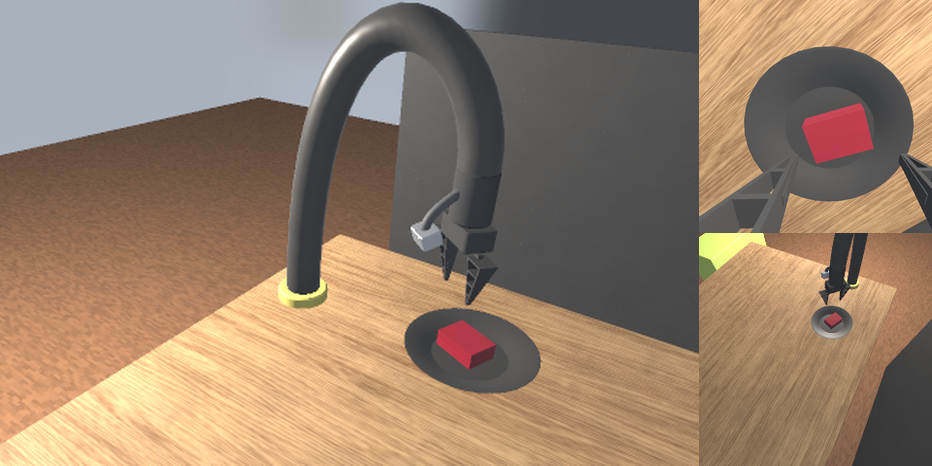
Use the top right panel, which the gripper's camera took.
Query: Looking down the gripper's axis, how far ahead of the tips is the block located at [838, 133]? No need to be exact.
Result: The block located at [838, 133]: 9 cm.
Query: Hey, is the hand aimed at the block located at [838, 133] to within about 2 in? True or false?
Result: true
